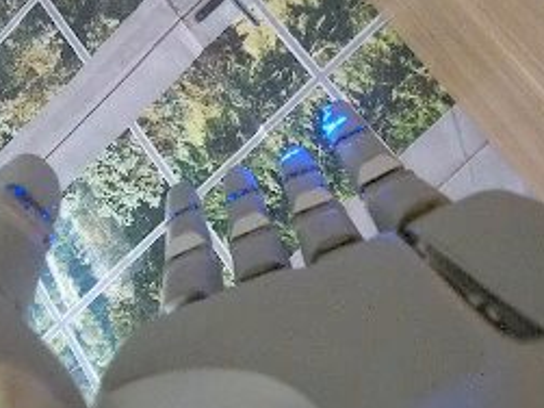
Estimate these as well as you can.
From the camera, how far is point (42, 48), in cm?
59.0
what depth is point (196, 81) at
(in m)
0.548
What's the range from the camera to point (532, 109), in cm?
36.5
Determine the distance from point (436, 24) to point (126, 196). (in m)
0.367
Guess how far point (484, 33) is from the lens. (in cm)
34.7
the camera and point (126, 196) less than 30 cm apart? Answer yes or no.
no
